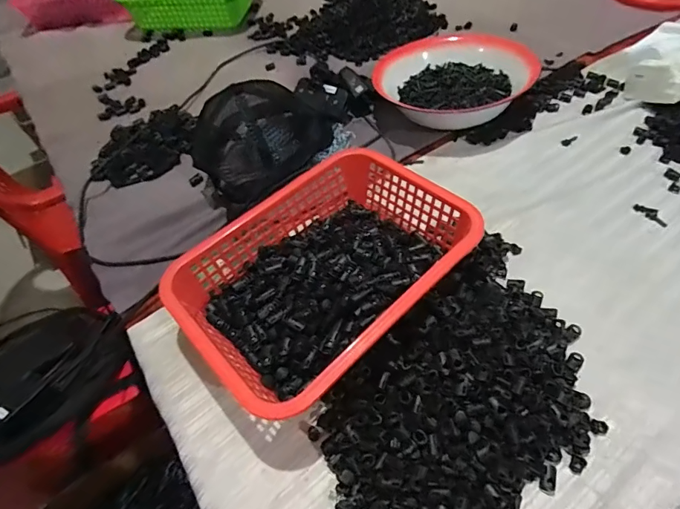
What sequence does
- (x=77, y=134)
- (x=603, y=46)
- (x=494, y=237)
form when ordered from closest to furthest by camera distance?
(x=494, y=237), (x=77, y=134), (x=603, y=46)

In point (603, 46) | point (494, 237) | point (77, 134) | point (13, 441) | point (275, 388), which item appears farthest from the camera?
point (603, 46)

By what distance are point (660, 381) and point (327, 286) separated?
1.128ft

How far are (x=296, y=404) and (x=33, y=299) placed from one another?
1141 mm

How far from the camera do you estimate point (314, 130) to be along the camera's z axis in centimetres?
65.2

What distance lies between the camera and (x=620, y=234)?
1.693 ft

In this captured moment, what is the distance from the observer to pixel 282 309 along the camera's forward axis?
46.5cm

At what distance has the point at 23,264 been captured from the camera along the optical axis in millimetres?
1328

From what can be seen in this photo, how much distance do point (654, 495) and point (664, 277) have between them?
245 mm

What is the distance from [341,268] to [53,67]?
82.6 cm

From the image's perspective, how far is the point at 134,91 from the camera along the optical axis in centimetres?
84.5

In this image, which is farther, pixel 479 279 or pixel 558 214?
pixel 558 214

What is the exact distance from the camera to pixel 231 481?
0.39 metres

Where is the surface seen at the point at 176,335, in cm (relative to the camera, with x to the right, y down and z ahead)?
(-18.1, 9.0, 48.4)

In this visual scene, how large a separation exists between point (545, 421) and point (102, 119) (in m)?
0.84

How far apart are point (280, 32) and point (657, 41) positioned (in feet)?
2.35

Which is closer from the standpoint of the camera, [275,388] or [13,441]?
[275,388]

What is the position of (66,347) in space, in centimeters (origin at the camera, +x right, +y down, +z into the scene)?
(-44.3, 15.2, 71.6)

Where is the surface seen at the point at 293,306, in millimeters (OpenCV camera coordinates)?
(-50, 56, 466)

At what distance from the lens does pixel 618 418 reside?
0.39 metres

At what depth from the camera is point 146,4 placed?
1.02 m

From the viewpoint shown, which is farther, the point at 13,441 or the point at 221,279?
the point at 13,441

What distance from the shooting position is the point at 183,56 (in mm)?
913
